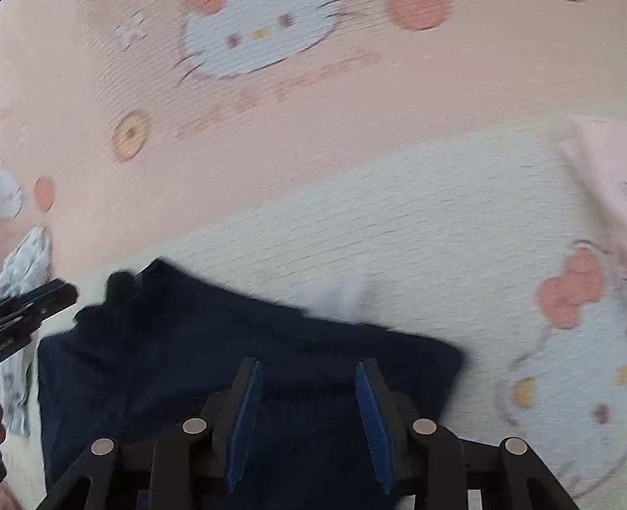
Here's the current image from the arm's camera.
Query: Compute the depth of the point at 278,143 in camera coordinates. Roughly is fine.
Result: 10 inches.
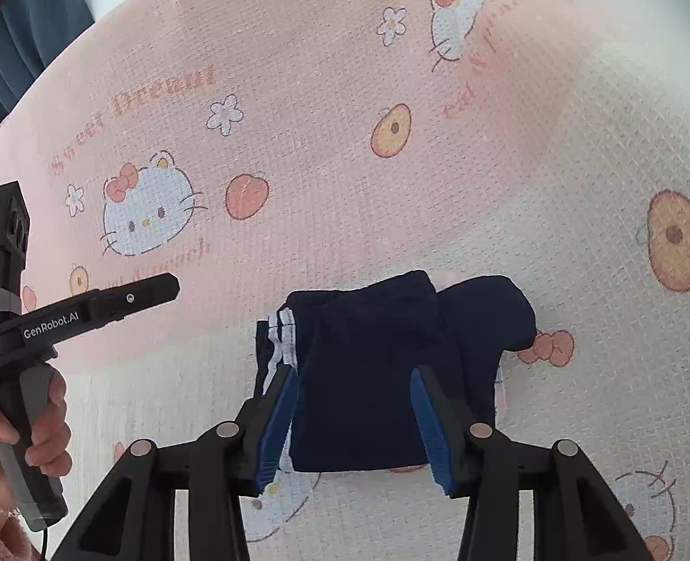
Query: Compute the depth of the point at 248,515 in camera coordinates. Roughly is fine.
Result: 8 inches.
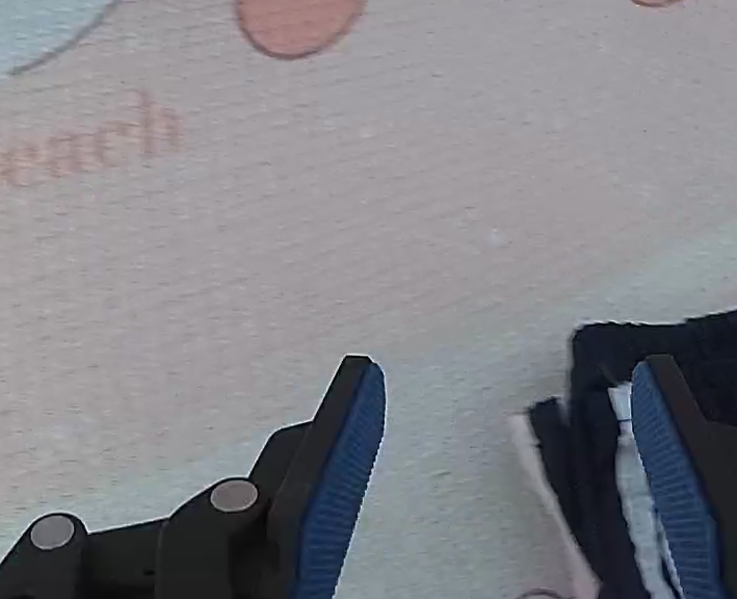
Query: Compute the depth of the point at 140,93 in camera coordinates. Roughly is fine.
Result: 10 inches.
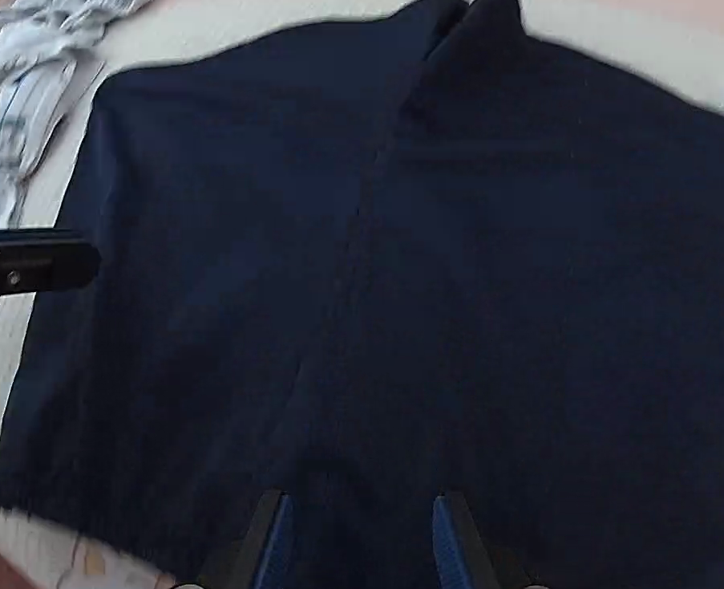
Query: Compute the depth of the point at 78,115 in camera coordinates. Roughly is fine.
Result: 11 inches.
